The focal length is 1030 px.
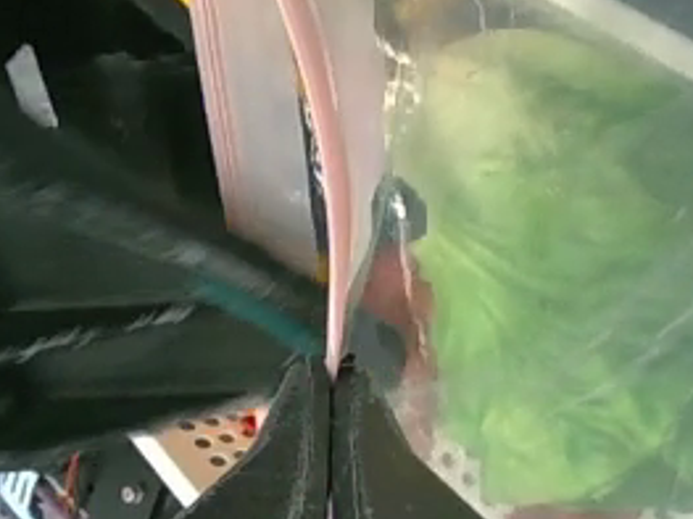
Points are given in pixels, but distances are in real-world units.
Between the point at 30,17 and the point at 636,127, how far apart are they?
0.166 metres

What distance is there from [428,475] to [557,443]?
0.207 m

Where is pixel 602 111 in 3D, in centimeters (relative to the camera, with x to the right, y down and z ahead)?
(7.3, -4.2, 29.5)

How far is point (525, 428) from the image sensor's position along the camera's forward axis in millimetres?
307

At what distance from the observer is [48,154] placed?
0.535 ft

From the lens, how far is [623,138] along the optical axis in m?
0.288

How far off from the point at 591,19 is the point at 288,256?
16.9 cm

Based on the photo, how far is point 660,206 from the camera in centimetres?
27.8

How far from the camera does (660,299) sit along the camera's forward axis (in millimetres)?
276

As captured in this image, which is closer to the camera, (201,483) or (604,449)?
(604,449)

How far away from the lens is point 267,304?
17.6 cm

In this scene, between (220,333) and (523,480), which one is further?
(523,480)

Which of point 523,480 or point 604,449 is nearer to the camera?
point 604,449

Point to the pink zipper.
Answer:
[267, 3]

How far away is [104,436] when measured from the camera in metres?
0.196

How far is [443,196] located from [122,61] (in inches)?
5.45

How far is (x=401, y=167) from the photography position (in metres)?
0.346

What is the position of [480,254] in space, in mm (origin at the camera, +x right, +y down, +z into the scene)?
(41, -2, 311)
